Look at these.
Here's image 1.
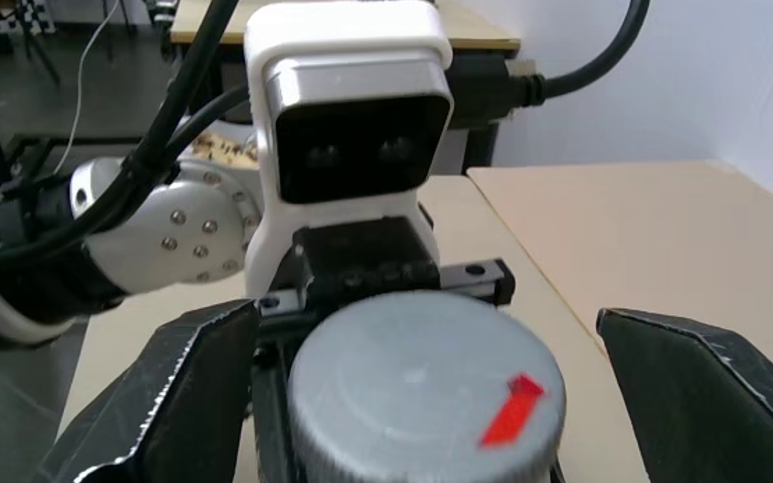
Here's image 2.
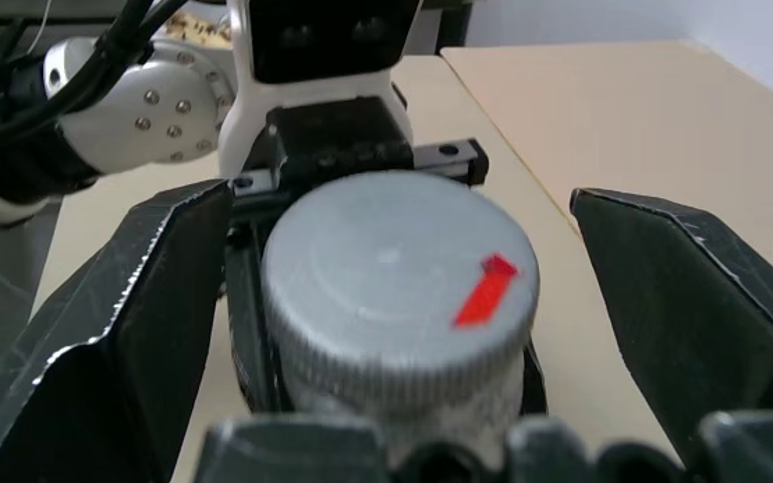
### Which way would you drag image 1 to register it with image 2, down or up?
up

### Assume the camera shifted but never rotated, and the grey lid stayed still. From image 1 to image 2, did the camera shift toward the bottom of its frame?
yes

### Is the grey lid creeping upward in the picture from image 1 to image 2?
yes

